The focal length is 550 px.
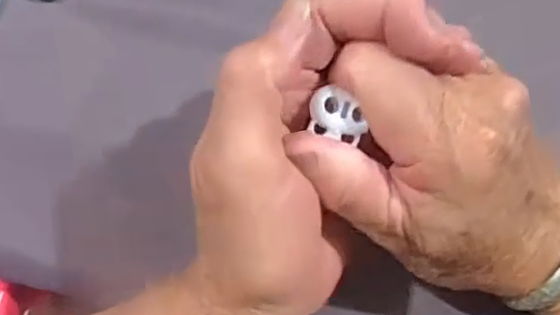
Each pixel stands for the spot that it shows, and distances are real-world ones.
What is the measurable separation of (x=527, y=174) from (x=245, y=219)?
9.6 cm

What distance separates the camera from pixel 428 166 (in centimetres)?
18.0

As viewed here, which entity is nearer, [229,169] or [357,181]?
[229,169]

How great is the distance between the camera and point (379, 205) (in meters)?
0.190

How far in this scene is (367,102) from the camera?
185mm

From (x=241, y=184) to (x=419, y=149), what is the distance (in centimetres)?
5.7

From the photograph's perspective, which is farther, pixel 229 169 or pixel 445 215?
pixel 445 215

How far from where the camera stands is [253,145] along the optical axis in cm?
16.7

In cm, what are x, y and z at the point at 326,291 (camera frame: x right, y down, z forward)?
(1.7, 5.3, 21.3)

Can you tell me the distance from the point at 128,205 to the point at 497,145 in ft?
0.537

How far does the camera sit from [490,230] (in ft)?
0.638

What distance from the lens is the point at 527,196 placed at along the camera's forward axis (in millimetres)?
200

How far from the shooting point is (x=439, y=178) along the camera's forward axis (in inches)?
7.09

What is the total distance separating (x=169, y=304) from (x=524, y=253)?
0.418 ft

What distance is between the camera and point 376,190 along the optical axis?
0.188 m

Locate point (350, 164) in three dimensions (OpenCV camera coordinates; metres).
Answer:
(0.022, 0.003, 0.186)

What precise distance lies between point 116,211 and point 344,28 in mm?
144

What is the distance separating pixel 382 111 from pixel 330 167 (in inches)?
0.93

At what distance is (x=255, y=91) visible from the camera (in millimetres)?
167

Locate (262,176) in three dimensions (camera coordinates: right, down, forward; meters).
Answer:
(-0.006, 0.006, 0.168)
